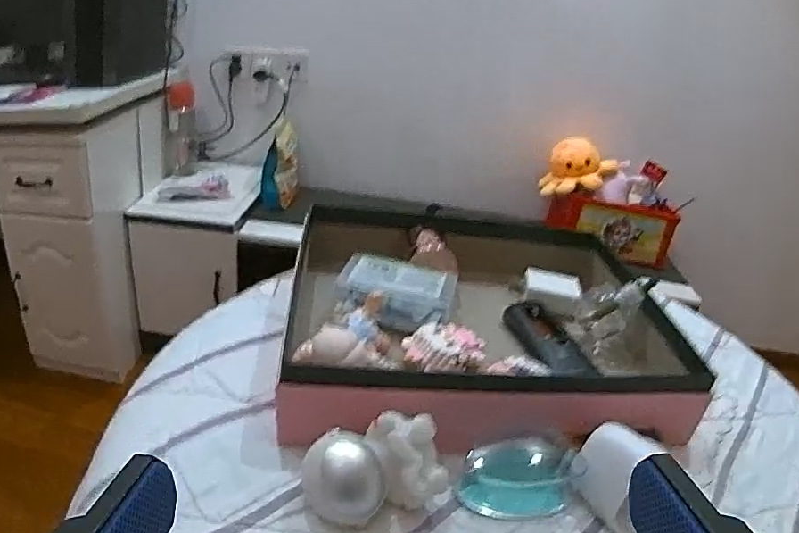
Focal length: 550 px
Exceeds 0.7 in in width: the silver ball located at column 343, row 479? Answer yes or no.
yes

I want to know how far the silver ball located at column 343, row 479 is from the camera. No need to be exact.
25 cm

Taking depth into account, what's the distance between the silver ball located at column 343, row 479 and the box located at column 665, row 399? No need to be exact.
21 cm

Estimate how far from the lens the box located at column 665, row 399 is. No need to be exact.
32 cm

